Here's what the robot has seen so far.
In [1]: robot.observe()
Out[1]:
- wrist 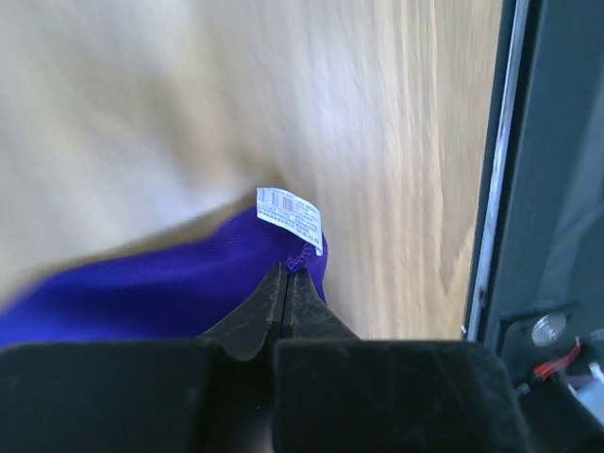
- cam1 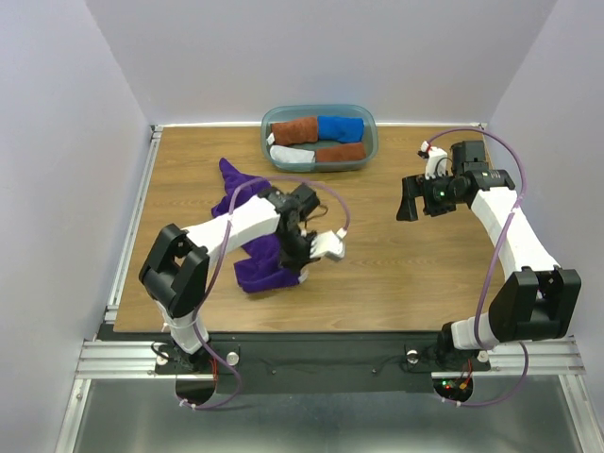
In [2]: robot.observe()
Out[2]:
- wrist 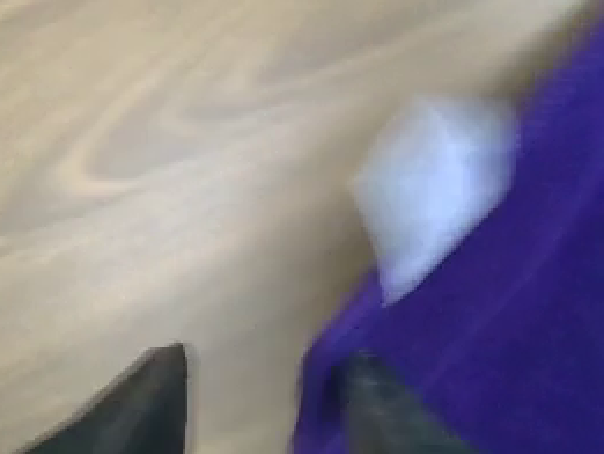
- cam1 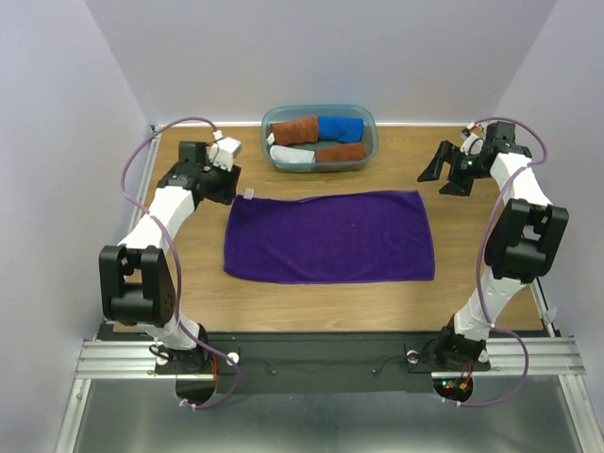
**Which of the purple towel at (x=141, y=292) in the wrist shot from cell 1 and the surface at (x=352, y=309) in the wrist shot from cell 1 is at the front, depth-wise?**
purple towel at (x=141, y=292) in the wrist shot from cell 1

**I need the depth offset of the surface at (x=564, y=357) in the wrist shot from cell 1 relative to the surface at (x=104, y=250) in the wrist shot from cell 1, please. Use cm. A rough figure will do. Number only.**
14

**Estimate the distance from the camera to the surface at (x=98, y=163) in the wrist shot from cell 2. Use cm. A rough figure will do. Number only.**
27

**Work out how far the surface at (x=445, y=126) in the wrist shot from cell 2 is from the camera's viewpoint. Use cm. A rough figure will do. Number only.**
26

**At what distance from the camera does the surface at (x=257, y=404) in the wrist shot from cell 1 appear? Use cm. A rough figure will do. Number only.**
6

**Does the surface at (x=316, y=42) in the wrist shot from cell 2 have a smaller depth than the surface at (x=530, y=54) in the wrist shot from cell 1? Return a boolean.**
false

